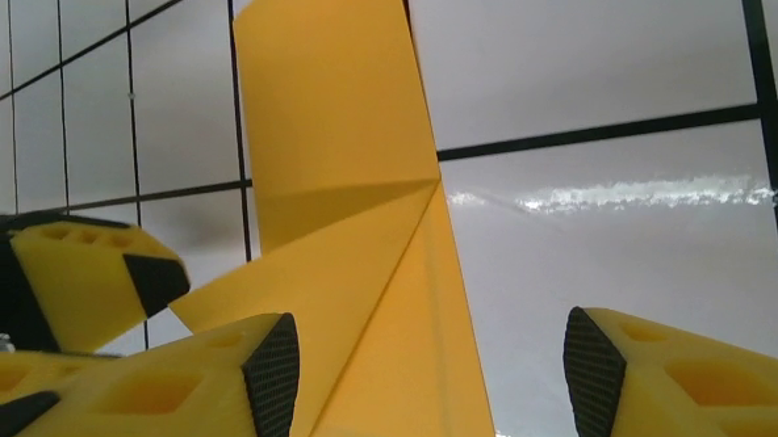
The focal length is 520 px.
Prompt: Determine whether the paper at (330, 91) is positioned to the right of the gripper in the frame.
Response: no

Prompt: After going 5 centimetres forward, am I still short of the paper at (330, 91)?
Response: yes

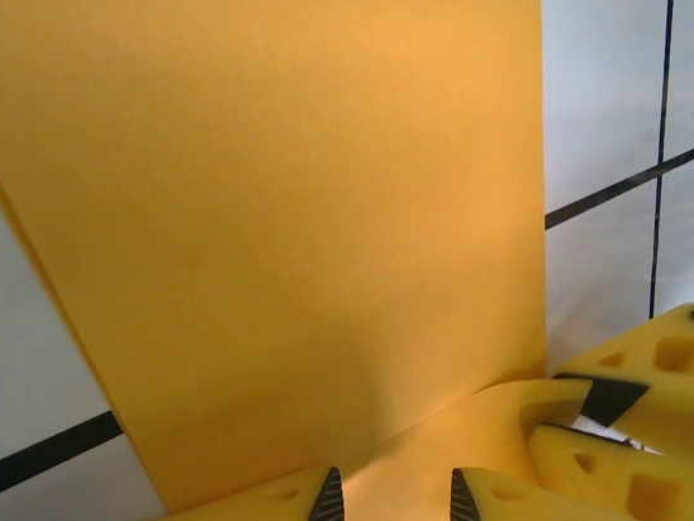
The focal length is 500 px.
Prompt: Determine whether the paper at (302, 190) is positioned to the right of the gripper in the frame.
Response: no

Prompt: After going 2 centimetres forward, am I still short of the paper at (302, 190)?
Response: no

